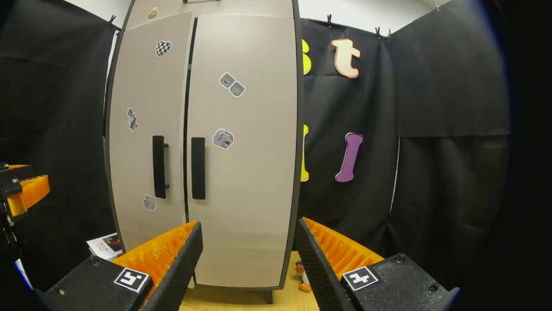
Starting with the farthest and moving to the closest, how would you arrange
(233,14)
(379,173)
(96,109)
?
(379,173) → (96,109) → (233,14)

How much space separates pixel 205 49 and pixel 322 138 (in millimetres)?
734

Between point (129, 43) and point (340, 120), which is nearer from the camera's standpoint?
point (129, 43)

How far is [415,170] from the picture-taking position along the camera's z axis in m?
1.042

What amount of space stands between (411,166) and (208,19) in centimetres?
123.2

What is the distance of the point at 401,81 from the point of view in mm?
1045

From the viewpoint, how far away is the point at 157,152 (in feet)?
1.447

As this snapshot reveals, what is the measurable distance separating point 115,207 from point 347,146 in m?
1.030

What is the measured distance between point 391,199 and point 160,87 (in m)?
1.337

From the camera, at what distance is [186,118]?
44.3cm

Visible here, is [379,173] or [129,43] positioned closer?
[129,43]

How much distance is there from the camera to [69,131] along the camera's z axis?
669 mm

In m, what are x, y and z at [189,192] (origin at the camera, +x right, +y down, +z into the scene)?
(-0.192, 0.099, 0.461)

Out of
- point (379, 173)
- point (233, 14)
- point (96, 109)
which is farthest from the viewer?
point (379, 173)

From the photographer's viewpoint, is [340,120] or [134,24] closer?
[134,24]

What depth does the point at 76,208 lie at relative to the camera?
2.299 feet

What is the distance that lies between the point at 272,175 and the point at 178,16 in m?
0.522

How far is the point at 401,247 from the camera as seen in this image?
1.059m

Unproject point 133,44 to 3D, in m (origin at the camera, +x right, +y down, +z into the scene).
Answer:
(-0.386, -0.350, 0.436)

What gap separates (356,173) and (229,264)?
0.845 meters

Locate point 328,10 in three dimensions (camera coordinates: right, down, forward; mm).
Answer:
(348, -928, 969)

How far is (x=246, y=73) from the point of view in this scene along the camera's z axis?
43.0 cm

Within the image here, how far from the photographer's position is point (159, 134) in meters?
0.447
